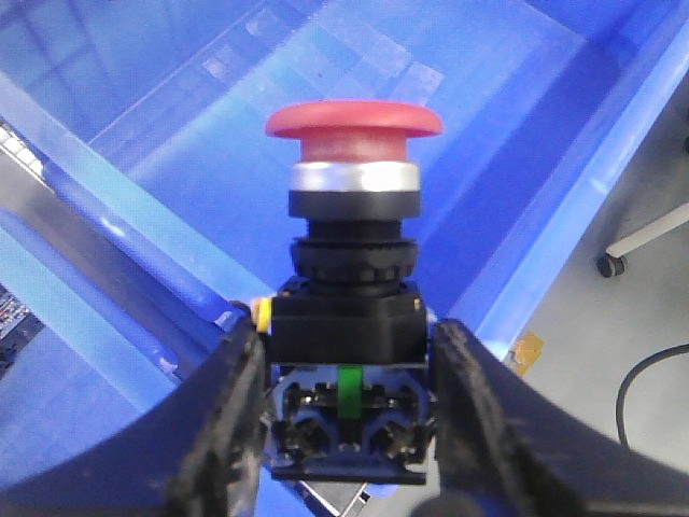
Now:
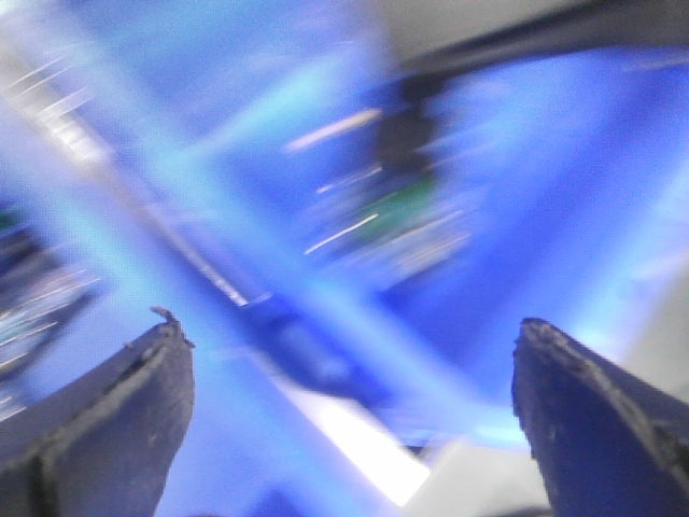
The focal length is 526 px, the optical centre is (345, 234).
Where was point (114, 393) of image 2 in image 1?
on the gripper
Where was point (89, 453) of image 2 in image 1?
on the gripper
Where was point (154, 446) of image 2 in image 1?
on the gripper
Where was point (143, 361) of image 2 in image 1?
on the gripper
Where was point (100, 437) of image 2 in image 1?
on the gripper
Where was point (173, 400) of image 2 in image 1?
on the gripper
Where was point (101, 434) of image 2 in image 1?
on the gripper
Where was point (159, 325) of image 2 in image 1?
on the gripper
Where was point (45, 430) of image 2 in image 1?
on the gripper
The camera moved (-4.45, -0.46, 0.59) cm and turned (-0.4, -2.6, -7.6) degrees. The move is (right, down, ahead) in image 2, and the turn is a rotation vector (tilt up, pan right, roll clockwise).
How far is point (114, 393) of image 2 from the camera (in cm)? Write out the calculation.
Match in image 1: it moves with the camera, so can't triangulate
Estimated depth: about 7.5 cm
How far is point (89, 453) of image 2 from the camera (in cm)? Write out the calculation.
Match in image 1: it moves with the camera, so can't triangulate
Estimated depth: about 6.9 cm
